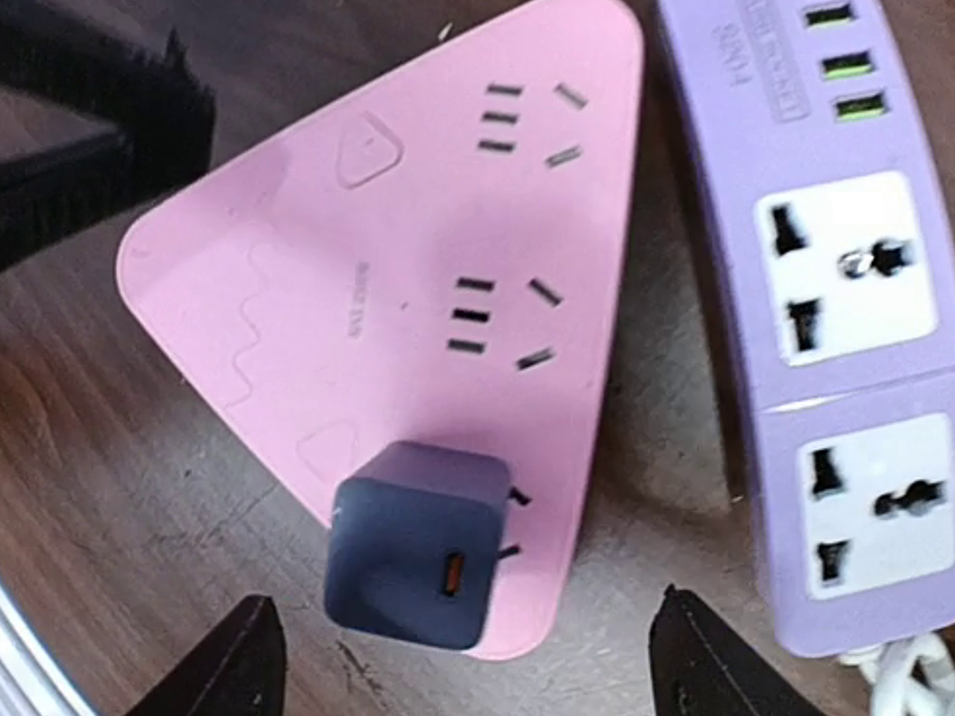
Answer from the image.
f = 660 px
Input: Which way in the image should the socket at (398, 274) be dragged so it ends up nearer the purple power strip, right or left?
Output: Right
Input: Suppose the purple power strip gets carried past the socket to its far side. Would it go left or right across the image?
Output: Left
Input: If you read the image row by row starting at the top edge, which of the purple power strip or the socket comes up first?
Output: The purple power strip
